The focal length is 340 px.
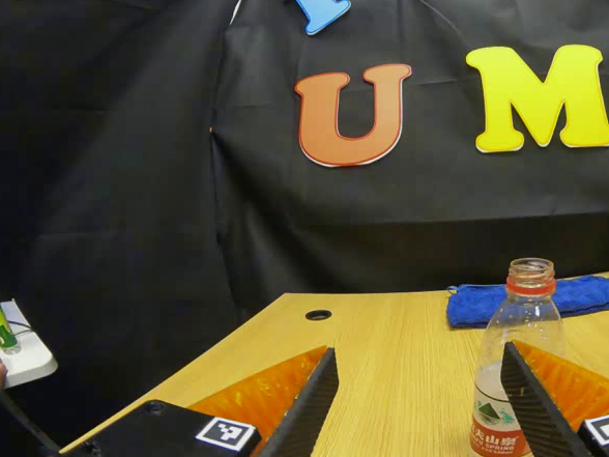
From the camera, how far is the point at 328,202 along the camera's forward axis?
0.72 meters

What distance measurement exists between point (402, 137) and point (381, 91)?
0.14m

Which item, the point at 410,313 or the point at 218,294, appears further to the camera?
the point at 218,294

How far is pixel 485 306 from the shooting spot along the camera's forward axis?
1.543 feet

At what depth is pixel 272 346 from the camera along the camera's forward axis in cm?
49.7

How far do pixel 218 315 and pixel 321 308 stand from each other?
293mm

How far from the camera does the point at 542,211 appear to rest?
0.54 meters

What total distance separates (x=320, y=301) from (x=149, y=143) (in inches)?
21.84

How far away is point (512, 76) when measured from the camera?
1.740ft

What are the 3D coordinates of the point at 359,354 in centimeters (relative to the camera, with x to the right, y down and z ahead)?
(6.8, 20.8, 44.2)

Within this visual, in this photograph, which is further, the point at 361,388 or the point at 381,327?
the point at 381,327

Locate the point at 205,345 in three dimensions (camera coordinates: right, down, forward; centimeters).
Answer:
(-26.7, 31.8, 74.7)

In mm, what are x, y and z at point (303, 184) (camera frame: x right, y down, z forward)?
(-3, -111, 746)

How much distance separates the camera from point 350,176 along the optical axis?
0.70 meters

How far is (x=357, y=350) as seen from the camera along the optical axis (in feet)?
1.49

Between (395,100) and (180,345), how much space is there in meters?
0.80

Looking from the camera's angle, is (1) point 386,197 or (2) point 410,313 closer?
(2) point 410,313

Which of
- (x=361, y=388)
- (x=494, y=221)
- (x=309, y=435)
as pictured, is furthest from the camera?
(x=494, y=221)

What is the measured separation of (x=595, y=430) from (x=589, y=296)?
51.7 centimetres

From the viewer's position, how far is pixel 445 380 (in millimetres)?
329

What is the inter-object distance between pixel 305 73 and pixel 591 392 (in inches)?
34.15

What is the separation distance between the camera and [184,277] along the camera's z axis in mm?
736

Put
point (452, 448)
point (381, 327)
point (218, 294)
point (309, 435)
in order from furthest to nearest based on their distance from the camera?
point (218, 294) > point (381, 327) > point (452, 448) > point (309, 435)
